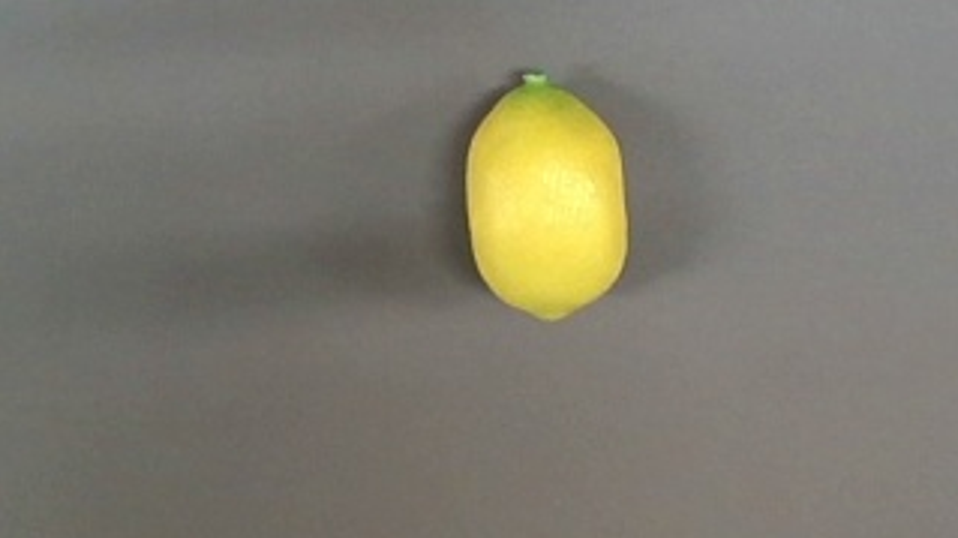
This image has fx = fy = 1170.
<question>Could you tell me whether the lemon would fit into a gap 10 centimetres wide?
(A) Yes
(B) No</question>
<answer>A</answer>
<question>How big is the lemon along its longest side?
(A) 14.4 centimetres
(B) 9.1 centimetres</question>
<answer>B</answer>
